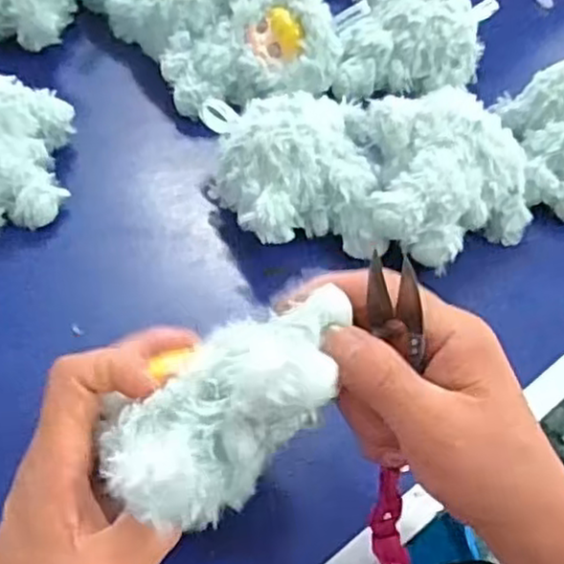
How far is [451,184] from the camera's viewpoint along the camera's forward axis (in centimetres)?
46.3

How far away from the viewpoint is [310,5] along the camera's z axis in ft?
1.772

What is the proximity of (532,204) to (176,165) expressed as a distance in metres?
0.262

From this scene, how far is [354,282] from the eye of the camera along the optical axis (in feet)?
0.956

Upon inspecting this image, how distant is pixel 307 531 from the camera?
362 mm

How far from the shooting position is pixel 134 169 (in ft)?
1.751

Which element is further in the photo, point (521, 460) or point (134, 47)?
point (134, 47)

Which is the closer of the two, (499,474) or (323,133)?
(499,474)

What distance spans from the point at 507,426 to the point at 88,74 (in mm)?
464

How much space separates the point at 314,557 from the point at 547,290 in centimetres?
24.8

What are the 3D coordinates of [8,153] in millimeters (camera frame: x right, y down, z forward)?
(-181, -84, 474)

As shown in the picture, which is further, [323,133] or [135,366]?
[323,133]

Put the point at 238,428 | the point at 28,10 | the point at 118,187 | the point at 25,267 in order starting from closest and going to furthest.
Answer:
the point at 238,428
the point at 25,267
the point at 118,187
the point at 28,10

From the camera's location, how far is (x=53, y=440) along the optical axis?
0.917 feet

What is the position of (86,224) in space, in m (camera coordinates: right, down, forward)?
(-0.136, -0.039, 0.492)

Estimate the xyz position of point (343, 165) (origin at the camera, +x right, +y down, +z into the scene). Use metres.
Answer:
(0.040, -0.076, 0.477)

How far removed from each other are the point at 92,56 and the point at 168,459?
448 mm

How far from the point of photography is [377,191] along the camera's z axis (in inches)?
18.32

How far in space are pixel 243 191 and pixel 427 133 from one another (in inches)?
4.98

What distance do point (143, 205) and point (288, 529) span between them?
256 millimetres

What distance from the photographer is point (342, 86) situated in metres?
0.571

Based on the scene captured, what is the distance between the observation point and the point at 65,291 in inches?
17.99

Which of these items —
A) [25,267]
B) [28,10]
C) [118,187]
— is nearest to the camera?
[25,267]
